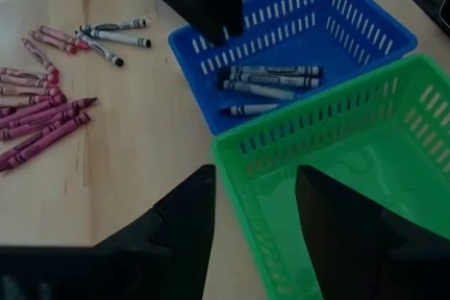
What is the projected distance from the fingertips to the silver-grey crayon located at (278, 94) along the approach direction in inches? Tell me briefly.
Answer: Estimated 6.8 inches.
Teleop question: on the wrist feed, do I drive up or down to aim at the blue basket located at (317, 25)? Tell me briefly.
Answer: Direction: up.
Are my fingertips within 3 inches of the bright green basket located at (394, 131)?
Answer: No
What's the camera depth reading for the blue basket located at (317, 25) in inches? Tell me briefly.
Answer: Roughly 12.4 inches.
So is the silver-grey crayon located at (278, 94) left of the fingers, or right of them? Tell me briefly.
Answer: Right, judging by the image.
How far to the left or right of where the gripper is pointing is the blue basket located at (317, 25) in inches? Answer in a sentence.
Answer: That's 2.9 inches to the right.
